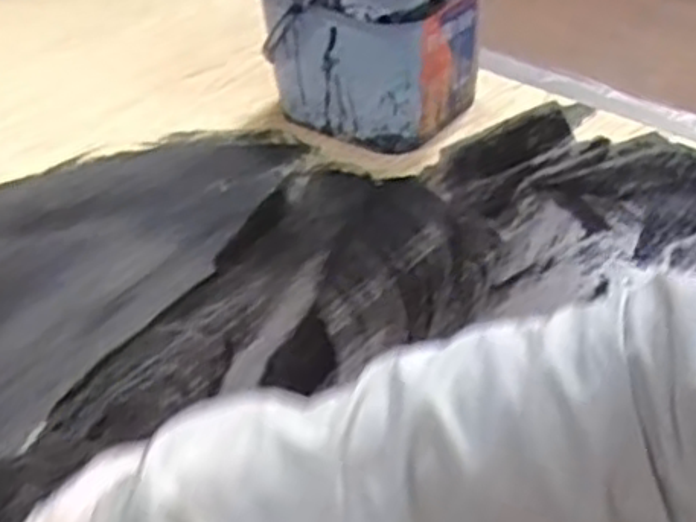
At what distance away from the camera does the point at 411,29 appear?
846 millimetres

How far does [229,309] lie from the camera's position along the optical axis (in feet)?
2.52

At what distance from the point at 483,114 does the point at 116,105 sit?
39.8 centimetres

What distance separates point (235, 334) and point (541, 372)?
39.9 centimetres

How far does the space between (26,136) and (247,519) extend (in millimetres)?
708

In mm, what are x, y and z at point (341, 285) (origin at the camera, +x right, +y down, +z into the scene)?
(-3, 21, 788)

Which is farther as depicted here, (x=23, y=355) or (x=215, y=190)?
(x=215, y=190)

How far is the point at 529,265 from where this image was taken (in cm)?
80.1

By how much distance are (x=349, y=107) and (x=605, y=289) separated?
1.061 feet

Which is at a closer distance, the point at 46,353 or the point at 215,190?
the point at 46,353

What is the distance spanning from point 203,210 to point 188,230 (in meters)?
0.03

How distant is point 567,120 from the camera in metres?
0.97

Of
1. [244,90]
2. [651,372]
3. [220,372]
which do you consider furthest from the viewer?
[244,90]

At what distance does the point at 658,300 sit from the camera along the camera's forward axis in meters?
0.39

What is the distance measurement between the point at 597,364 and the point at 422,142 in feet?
1.90

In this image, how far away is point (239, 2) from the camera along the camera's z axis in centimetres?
119.6

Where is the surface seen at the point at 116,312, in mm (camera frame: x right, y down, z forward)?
(-186, 44, 784)

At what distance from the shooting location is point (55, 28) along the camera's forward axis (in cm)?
114.7

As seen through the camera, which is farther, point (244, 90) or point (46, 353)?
point (244, 90)

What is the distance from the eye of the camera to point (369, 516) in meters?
0.40

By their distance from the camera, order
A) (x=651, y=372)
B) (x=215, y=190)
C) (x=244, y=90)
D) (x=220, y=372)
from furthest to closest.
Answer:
(x=244, y=90) > (x=215, y=190) > (x=220, y=372) > (x=651, y=372)

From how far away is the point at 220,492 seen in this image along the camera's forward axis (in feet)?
1.33

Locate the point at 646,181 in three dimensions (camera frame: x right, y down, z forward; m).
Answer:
(0.304, -0.082, 0.890)
